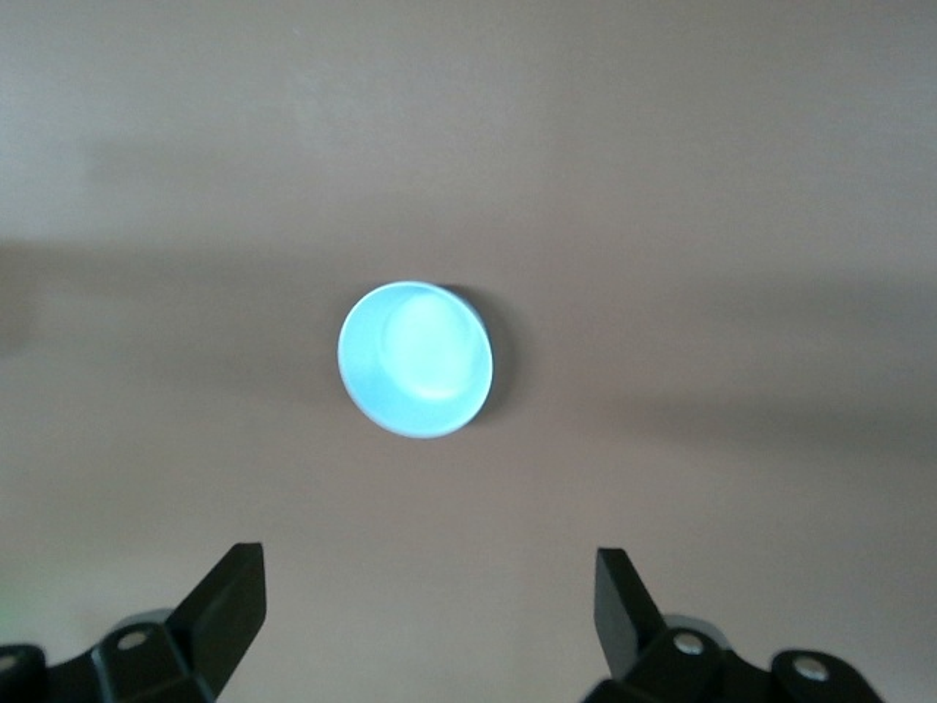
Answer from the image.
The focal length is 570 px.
Operator: how much left or right till im lined up with the blue bowl at (x=415, y=347)
Give it in millimeters.
Robot: 32 left
Operator: From the fingertips, how far forward (along the gripper axis) is the blue bowl at (x=415, y=347) (millimeters)?
Robot: 299
